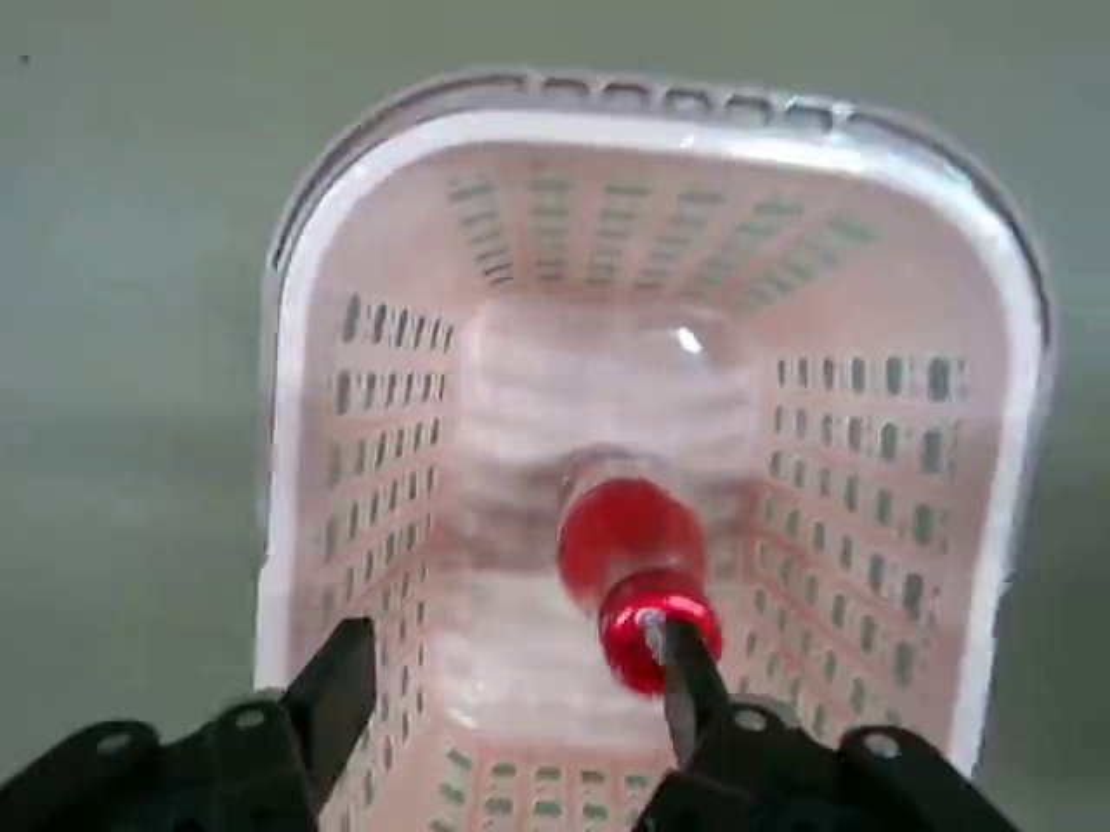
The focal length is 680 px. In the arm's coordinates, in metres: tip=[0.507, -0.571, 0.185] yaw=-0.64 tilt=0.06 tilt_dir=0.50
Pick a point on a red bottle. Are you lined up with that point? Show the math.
Red bottle: pixel (628, 552)
Spot straight below the gripper: (538, 499)
Offset right in the picture ≈ 0.027 m
Offset up in the picture ≈ 0.014 m (as if seen from straight overhead; perspective puts the point's pixel below the landing spot)
Picture right, in the arm's axes = (cos(yaw), sin(yaw)) = (cos(-0.64), sin(-0.64)) = (0.802, -0.597)
Picture up, in the arm's axes = (-sin(yaw), cos(yaw)) = (0.597, 0.802)
Move = offset right · picture right + offset up · picture up = 0.027 · (0.802, -0.597) + 0.014 · (0.597, 0.802) = (0.030, -0.005) m
Goal = tip + move = (0.507, -0.571) + (0.030, -0.005) = (0.537, -0.576) m
Length of the move = √(0.030² + (-0.005)²) = 0.030 m
Lined up (within 0.02 m)? 0.030 ≥ 0.02, so no
